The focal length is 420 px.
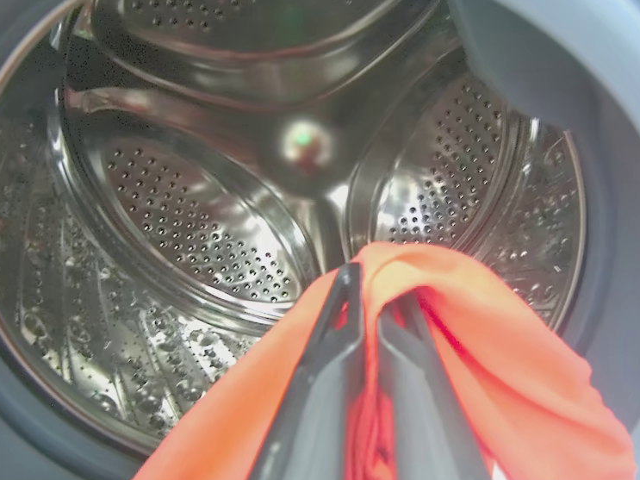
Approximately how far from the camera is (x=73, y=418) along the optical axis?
0.262 m

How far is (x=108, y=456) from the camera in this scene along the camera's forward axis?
0.265 m

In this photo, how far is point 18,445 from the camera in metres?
0.226

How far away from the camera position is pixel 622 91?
0.097m

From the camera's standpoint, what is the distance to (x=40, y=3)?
0.107 meters

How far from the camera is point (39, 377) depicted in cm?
25.1

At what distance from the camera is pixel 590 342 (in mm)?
192

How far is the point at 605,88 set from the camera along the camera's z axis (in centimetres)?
10.1
